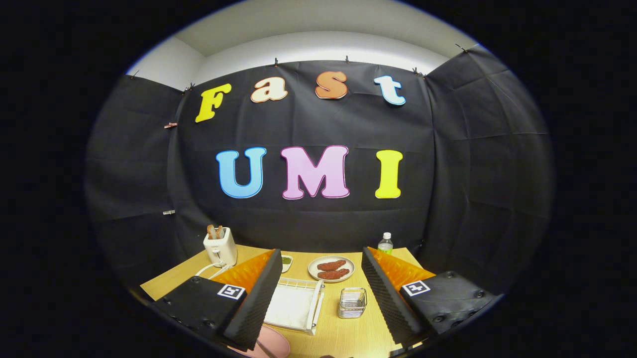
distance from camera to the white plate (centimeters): 61.0
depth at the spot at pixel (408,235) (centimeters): 88.5
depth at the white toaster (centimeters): 55.4
